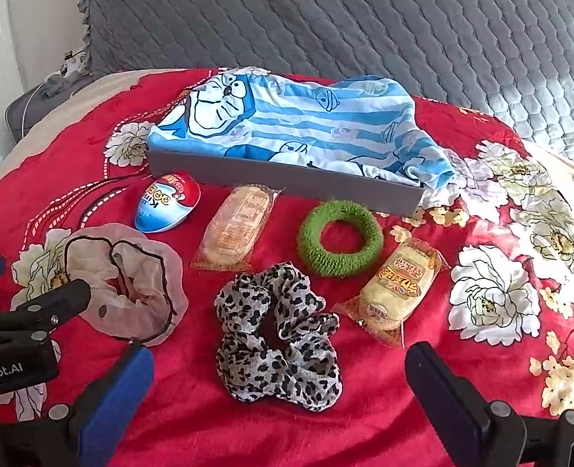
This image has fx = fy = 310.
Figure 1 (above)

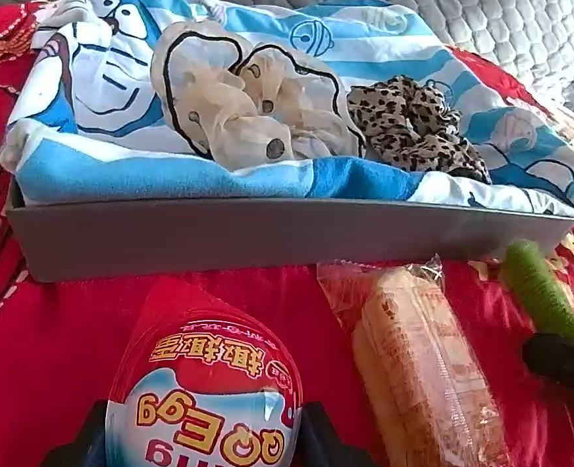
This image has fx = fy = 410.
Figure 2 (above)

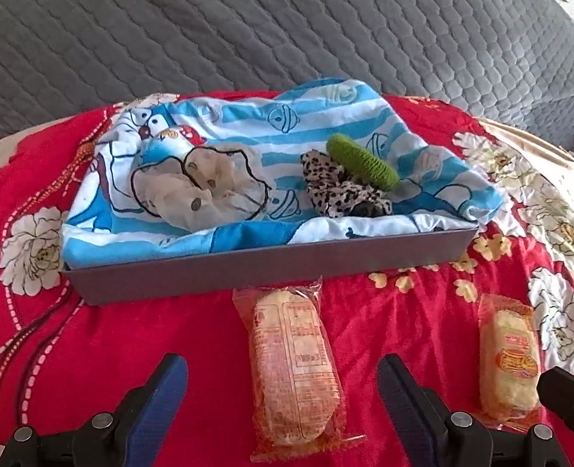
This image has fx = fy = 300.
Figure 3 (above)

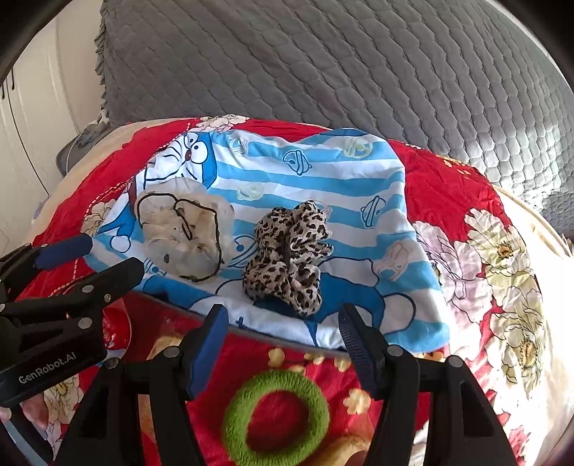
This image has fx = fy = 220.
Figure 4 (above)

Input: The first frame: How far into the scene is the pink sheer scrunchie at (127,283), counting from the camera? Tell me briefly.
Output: Around 204 millimeters.
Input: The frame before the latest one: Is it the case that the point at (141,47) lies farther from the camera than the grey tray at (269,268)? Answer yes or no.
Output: Yes
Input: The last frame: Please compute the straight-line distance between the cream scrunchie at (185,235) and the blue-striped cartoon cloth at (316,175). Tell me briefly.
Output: roughly 166 millimeters
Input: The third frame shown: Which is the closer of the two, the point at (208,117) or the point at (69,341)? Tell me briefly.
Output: The point at (69,341).
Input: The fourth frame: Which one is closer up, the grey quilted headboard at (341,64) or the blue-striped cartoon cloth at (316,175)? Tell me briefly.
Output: The closer one is the blue-striped cartoon cloth.
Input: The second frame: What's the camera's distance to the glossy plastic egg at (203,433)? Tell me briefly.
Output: It's about 78 millimeters away.
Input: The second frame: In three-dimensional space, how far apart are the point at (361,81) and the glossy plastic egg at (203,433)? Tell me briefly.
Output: Somewhere around 303 millimeters.
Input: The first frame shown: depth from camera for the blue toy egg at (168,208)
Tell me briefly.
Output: About 261 millimeters.
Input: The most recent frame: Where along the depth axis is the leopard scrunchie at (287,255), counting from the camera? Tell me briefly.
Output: About 170 millimeters.
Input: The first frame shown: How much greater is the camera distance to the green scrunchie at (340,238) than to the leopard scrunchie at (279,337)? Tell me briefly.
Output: Around 93 millimeters, I think.
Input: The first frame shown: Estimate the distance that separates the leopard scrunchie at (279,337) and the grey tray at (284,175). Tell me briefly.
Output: Around 170 millimeters, point to point.
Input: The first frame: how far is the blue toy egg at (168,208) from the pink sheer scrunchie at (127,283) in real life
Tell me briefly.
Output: Straight line: 84 millimeters.
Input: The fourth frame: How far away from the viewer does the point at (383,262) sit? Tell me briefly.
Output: It's 165 millimeters away.
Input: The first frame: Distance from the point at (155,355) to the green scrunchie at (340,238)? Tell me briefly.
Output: My estimate is 178 millimeters.
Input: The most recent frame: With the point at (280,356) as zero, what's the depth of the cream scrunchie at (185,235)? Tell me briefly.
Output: Depth difference is 31 millimeters.
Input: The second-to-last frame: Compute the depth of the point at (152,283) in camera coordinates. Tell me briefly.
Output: It's 176 millimeters away.
